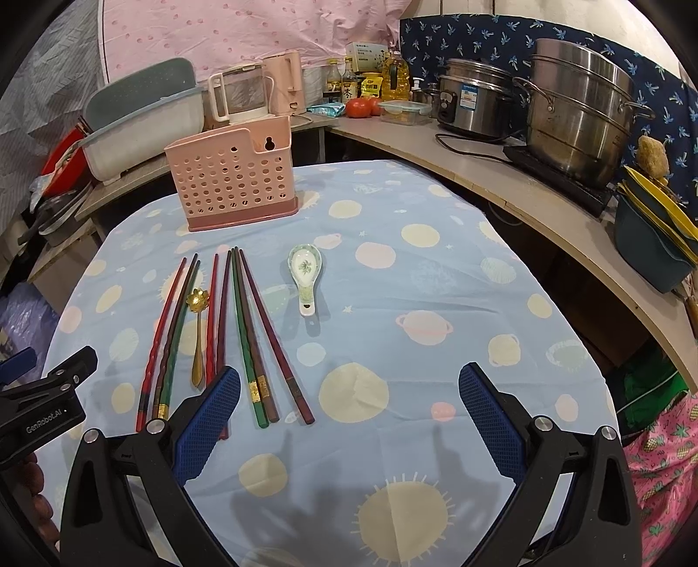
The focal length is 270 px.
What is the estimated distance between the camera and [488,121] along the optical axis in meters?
0.60

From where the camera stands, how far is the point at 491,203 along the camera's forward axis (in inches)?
16.17

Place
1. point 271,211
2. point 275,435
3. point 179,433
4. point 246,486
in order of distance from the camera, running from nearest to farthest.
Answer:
point 179,433 < point 246,486 < point 275,435 < point 271,211

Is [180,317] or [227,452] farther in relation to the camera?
[180,317]

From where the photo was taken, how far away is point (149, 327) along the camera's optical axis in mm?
239

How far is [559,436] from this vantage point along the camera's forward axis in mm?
54

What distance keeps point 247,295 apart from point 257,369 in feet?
0.31

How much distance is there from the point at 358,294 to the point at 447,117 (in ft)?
2.38

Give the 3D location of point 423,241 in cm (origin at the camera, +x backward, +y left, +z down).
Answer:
(-33.5, -9.3, -6.7)

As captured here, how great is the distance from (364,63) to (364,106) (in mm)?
419

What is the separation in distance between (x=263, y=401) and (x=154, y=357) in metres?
0.13

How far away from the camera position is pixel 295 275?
28.3 centimetres

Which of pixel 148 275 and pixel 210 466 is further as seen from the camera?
pixel 148 275

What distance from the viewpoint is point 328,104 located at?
0.84 metres

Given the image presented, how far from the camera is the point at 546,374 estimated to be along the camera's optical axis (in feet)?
0.65

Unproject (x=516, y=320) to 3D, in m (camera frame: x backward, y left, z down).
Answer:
(-0.245, -0.173, 0.028)

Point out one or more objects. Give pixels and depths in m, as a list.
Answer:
- blue patterned tablecloth (415, 284): 0.281 m
- gold flower-shaped spoon (199, 331): 0.239 m
- rice cooker (473, 100): 0.570 m
- pink perforated utensil holder (233, 174): 0.322 m
- white ceramic spoon (305, 277): 0.285 m
- kettle (284, 83): 0.667 m

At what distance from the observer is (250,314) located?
0.823 ft
